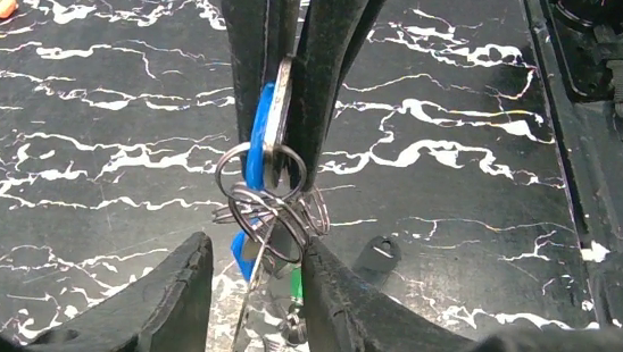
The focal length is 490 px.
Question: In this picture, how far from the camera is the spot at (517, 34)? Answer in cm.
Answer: 43.8 centimetres

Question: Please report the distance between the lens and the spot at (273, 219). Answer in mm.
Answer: 111 millimetres

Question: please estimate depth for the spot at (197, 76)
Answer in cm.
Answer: 40.1 centimetres

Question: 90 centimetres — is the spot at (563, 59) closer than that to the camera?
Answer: Yes

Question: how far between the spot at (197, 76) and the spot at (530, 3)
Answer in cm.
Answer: 30.3 centimetres

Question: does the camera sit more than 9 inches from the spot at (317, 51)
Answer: No

